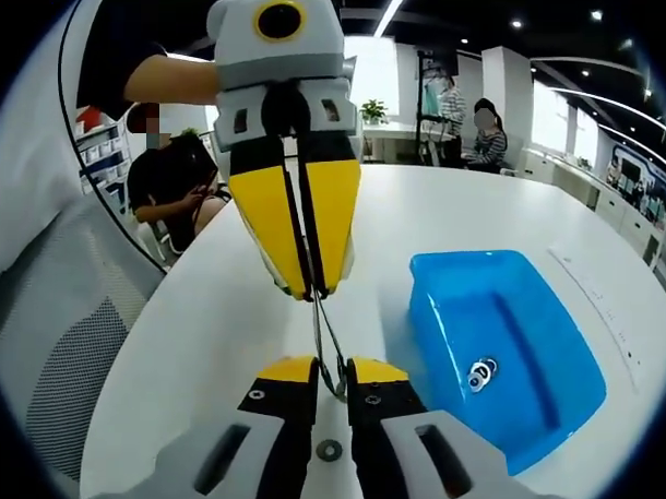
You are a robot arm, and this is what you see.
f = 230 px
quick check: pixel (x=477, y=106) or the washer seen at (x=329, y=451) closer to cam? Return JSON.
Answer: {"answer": "washer seen at (x=329, y=451)"}
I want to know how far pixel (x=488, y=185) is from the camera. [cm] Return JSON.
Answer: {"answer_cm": 50.1}
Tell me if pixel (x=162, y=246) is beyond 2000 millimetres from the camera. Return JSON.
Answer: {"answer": false}
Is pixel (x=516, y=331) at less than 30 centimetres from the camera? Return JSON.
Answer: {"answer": true}
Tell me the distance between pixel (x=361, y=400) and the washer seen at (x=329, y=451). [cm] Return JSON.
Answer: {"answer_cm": 7.5}
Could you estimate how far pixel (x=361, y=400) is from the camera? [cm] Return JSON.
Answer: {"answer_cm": 6.8}
